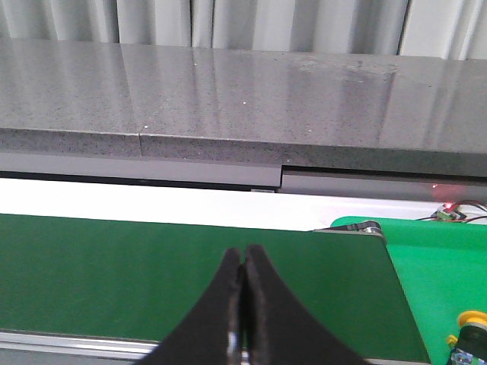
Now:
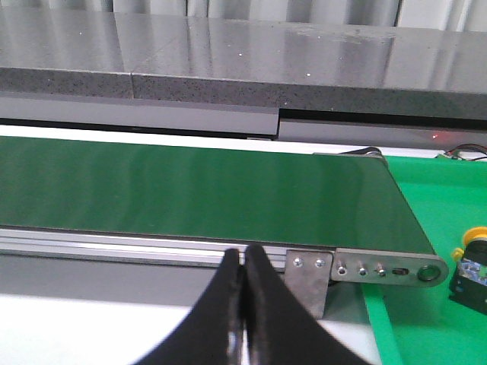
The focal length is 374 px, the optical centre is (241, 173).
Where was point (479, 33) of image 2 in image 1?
[482, 61]
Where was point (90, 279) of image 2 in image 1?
out of view
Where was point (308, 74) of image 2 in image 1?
[310, 130]
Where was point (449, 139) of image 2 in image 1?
[449, 191]
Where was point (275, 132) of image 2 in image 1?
[278, 184]
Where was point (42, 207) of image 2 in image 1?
[59, 307]
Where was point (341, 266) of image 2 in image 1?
out of view
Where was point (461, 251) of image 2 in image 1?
[455, 338]
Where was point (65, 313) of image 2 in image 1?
out of view
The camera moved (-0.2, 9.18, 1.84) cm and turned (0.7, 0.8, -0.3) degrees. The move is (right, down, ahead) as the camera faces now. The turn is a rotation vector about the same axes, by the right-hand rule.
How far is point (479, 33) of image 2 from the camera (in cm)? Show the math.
Match in image 1: (482, 61)
Lens distortion: small
Corrected for the turn = (482, 61) rotated by (-0.7, -0.8, 0.3) degrees = (474, 68)
Parallax in y = 68 - 33 = 35 px
Pixels from centre = 68 - 173 = -105 px
Depth = (focal length * move down - pixels from centre * move ahead) / parallax = (374 * 9.18 - (-105) * 1.84) / 35 = (3433.32 - (-193.2)) / 35 = 3626.52 / 35 = 103.6 cm
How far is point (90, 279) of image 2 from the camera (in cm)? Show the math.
Match in image 1: out of view, so can't triangulate
Estimated depth: about 32.8 cm
